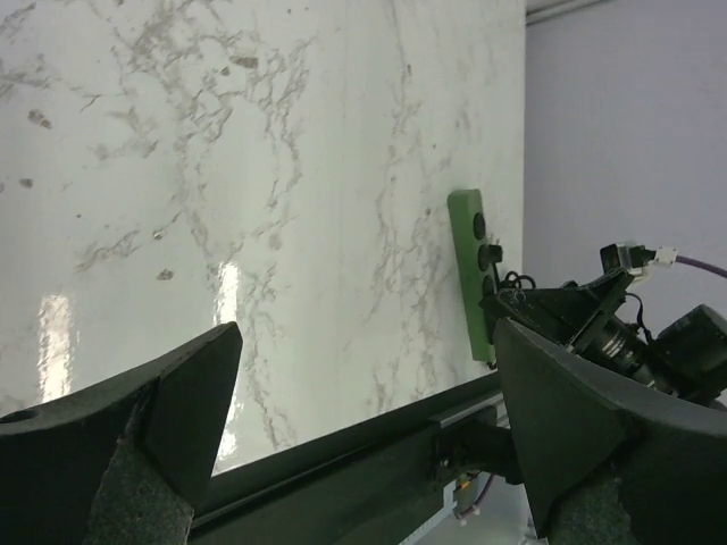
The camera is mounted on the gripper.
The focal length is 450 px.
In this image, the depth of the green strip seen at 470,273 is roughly 24 in.
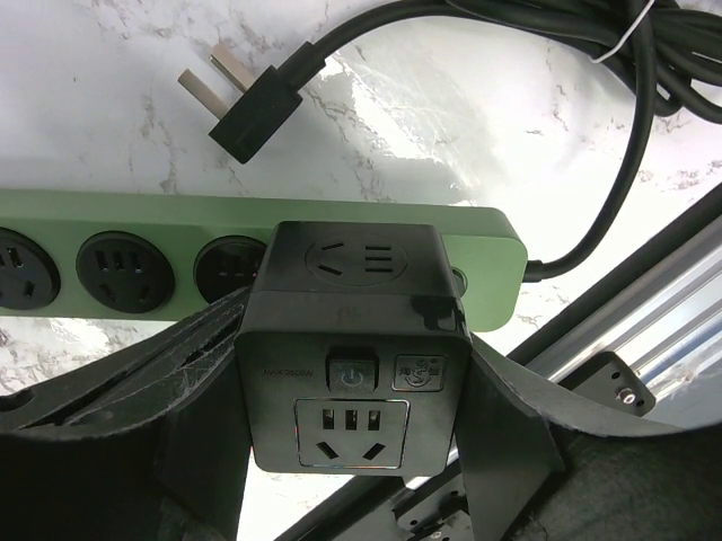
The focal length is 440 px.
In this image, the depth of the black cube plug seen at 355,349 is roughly 4 in.
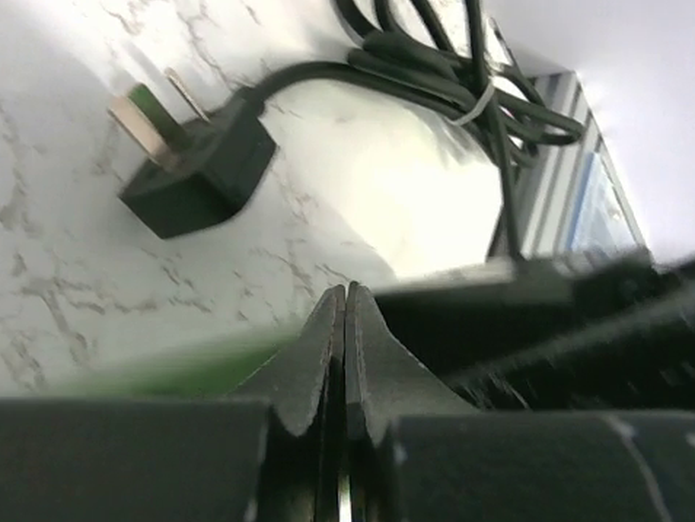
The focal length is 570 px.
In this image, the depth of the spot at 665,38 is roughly 14 in.
